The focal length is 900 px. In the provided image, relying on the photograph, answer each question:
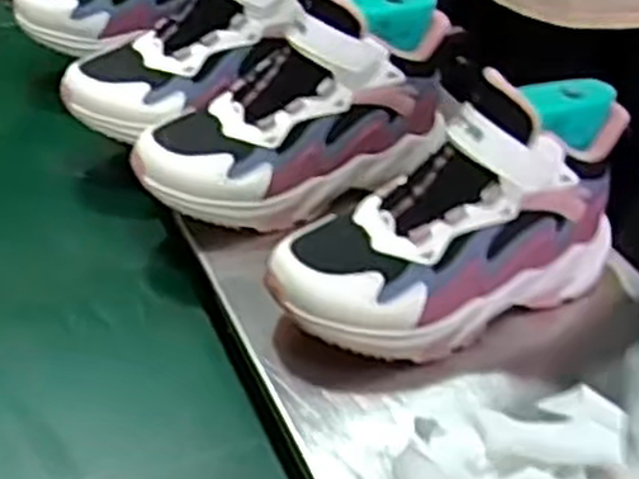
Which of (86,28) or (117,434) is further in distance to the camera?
(86,28)

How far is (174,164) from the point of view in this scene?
624 millimetres

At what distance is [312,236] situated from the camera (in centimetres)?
55.3

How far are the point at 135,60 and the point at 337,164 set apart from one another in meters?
0.189

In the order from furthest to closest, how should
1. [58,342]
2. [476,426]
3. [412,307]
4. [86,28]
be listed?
[86,28]
[58,342]
[412,307]
[476,426]

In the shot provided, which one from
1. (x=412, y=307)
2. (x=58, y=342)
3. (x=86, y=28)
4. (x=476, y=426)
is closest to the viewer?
(x=476, y=426)

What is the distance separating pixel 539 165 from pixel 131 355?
0.950 feet

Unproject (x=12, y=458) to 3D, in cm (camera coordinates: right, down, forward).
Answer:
(-17.7, 12.6, 52.4)

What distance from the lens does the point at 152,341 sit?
24.05 inches

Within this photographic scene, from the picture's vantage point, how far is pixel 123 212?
0.723m

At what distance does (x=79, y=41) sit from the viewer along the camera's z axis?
815 millimetres

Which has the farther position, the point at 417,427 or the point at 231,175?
the point at 231,175

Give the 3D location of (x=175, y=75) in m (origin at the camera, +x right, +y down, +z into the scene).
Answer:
(-0.112, -0.128, 0.703)

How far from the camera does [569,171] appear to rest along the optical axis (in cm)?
55.3

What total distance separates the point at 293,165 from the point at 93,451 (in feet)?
0.780

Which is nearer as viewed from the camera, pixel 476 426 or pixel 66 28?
pixel 476 426

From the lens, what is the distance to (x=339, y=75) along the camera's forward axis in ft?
2.089

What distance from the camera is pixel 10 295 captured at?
628 mm

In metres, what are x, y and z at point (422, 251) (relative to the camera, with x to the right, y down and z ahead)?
(0.063, 0.007, 0.545)

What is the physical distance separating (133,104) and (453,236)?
28.8cm

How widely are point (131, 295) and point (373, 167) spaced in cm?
20.3

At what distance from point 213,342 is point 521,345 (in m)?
0.211

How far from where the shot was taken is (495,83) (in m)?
0.541
